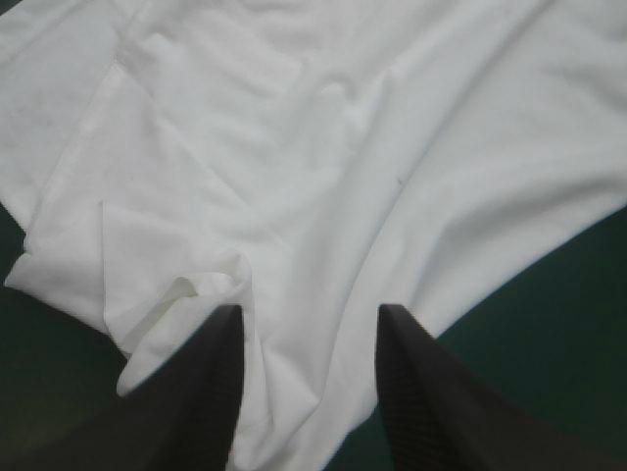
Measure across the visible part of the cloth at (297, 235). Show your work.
True span: about 35.5 cm
Opposite edges: (26, 235), (573, 235)
Apparent span = 573 - 26 = 547 px
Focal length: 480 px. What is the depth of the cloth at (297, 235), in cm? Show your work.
Distance = focal length * true span / apparent span = 480 * 35.5 / 547 = 31.2 cm
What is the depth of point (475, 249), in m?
0.329
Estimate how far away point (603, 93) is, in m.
0.360
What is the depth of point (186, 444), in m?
0.069
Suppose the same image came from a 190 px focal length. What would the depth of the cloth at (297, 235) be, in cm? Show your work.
Distance = focal length * true span / apparent span = 190 * 35.5 / 547 = 12.3 cm
